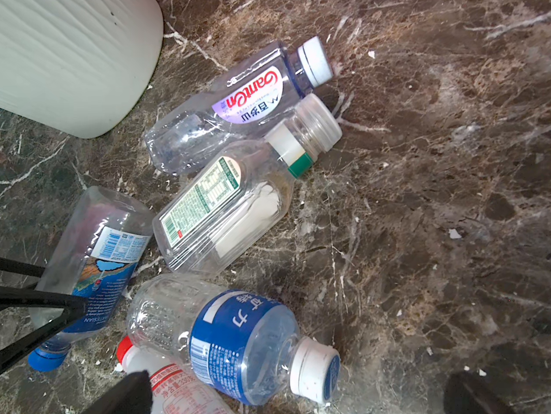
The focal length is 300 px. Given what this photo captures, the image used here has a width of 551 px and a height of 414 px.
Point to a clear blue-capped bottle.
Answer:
(95,256)

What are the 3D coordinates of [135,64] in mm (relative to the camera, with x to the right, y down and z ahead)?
(-171, -163, 387)

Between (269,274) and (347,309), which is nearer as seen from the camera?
(347,309)

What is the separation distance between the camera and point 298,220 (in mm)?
250

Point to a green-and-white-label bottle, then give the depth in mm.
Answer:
(224, 210), 217 mm

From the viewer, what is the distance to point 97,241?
284 millimetres

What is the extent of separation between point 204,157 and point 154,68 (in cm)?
19.9

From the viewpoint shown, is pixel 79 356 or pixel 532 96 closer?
pixel 532 96

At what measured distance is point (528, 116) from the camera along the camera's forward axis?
7.28 inches

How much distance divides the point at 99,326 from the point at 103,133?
0.244 metres

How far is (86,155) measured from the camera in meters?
0.443

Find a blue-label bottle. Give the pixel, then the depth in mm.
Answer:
(238, 344), 179 mm

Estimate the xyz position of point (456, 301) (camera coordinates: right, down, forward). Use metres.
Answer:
(0.116, 0.057, 0.180)

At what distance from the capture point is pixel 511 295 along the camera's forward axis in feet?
0.546

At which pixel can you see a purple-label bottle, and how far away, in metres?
(243, 100), 0.246 metres

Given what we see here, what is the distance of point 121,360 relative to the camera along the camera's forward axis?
0.876ft

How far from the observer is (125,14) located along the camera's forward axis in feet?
1.211

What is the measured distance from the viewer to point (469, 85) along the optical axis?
0.208 metres

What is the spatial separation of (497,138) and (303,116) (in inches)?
5.21

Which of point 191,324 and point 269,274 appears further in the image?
point 269,274

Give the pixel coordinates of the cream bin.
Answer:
(13, 35)

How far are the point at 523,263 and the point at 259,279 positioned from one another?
187 mm
